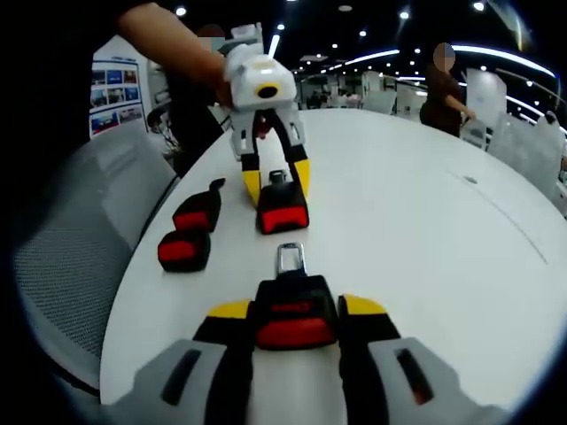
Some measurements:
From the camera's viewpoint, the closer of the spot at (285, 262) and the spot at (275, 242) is the spot at (285, 262).
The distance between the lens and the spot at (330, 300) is 10.6cm.
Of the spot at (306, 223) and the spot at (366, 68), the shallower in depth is the spot at (306, 223).
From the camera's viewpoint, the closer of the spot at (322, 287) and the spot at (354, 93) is the spot at (322, 287).
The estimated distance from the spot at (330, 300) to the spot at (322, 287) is 1.0cm.
